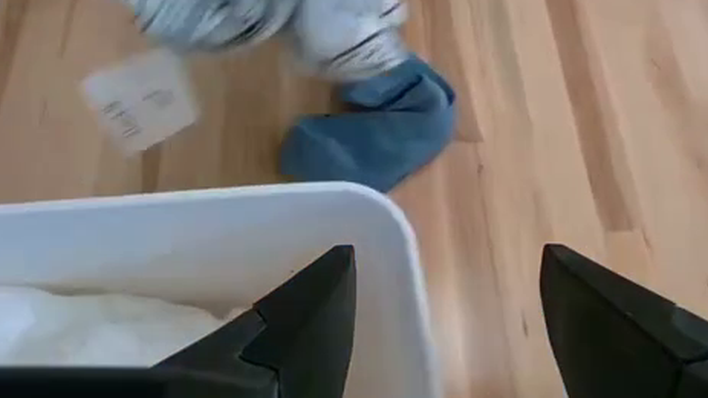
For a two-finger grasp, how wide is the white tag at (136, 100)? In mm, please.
75 mm
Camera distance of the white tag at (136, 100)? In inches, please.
15.4 in
